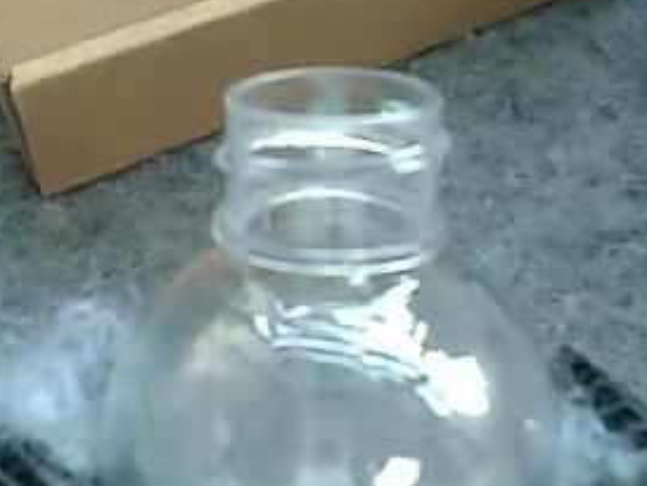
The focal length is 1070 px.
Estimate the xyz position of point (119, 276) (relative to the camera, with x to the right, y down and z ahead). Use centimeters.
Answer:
(-4.1, 0.7, 21.5)

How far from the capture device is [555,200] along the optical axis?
0.230 m

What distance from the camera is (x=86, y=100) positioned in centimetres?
19.7

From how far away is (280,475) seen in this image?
0.109 metres

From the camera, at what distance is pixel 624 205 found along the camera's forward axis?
23.0 centimetres

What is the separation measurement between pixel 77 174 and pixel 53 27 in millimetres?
46

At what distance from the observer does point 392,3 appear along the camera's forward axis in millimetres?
220

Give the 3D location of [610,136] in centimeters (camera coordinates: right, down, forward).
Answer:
(6.1, -2.3, 23.8)

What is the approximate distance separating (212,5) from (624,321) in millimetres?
100

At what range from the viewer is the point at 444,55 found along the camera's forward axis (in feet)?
0.809

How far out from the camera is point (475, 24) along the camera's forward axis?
245mm

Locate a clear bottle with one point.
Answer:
[332,375]

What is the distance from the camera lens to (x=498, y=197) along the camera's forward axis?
0.229 m

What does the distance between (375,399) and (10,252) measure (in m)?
0.126
